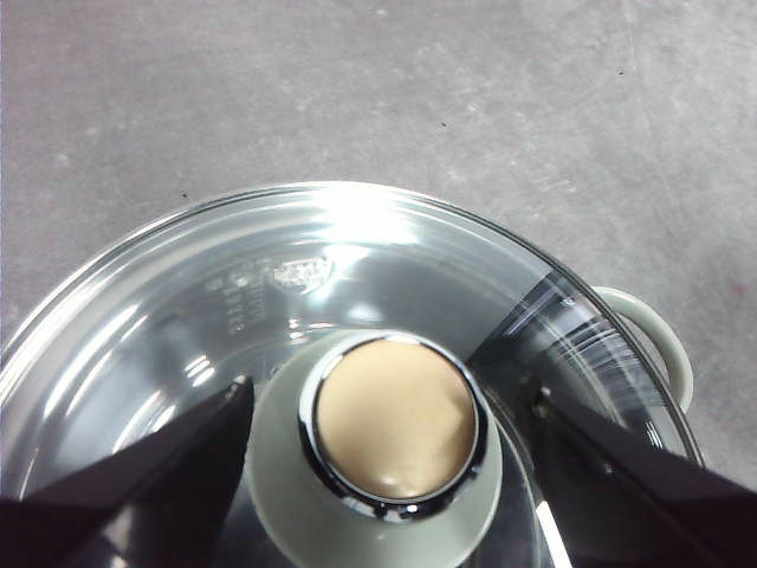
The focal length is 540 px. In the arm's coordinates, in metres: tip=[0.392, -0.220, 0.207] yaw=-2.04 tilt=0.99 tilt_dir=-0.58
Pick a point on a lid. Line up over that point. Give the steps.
Lid: at (206, 298)
Where the gripper would land: (387, 393)
Offset right in the picture ≈ -0.062 m
Offset up in the picture ≈ 0.065 m
Picture right, in the arm's axes = (cos(yaw), sin(yaw)) = (cos(-2.04), sin(-2.04)) = (-0.452, -0.892)
Picture up, in the arm's axes = (-sin(yaw), cos(yaw)) = (0.892, -0.452)
Move = offset right × picture right + offset up × picture up = -0.062 × (-0.452, -0.892) + 0.065 × (0.892, -0.452) = (0.086, 0.026) m
Target = tip + move = (0.392, -0.220) + (0.086, 0.026) = (0.478, -0.194) m
Length of the move = √(0.086² + 0.026²) = 0.090 m
Already lined up (within 0.02 m)? 0.090 ≥ 0.02, so no
